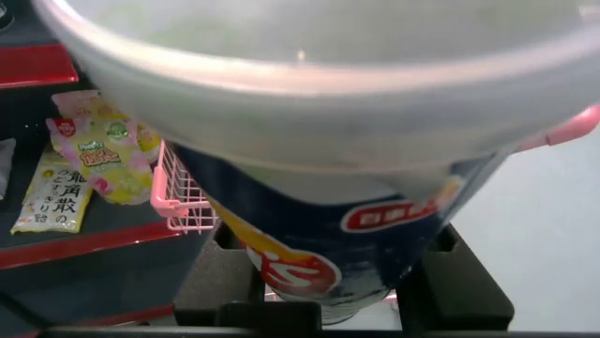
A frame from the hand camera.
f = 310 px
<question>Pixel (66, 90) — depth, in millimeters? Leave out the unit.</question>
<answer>633</answer>
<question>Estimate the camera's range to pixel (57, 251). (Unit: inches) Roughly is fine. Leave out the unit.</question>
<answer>27</answer>
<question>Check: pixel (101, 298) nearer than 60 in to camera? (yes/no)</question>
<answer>yes</answer>
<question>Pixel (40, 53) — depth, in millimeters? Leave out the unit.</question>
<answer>352</answer>
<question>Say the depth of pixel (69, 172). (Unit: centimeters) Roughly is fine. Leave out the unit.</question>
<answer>72</answer>
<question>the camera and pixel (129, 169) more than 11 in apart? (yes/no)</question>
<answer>yes</answer>
